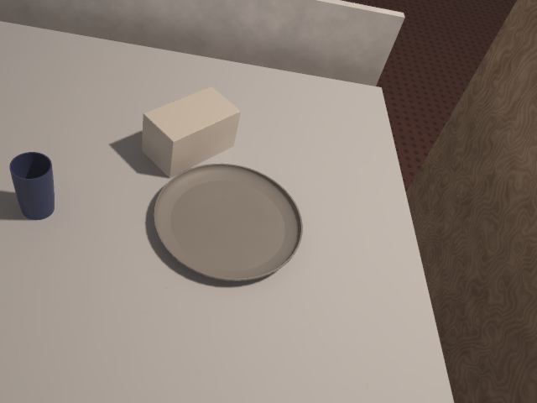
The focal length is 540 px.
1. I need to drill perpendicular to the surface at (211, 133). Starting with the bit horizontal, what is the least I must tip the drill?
approximately 0°
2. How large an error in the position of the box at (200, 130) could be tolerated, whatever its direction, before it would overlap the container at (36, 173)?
approximately 6.7 in
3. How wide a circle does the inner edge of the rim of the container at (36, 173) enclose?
approximately 1.9 in
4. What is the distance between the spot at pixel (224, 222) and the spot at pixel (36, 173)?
approximately 11.1 in
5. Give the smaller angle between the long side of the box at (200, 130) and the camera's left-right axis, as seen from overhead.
approximately 45°
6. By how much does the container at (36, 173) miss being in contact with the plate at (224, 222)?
approximately 5.6 in
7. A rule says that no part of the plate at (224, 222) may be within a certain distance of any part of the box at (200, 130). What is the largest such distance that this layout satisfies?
approximately 0.5 in
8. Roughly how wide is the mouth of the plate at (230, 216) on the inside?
approximately 8.9 in
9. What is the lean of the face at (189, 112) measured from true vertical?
approximately 90°
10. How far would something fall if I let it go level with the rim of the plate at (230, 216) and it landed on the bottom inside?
approximately 0.6 in
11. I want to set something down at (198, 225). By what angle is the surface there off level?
approximately 0°
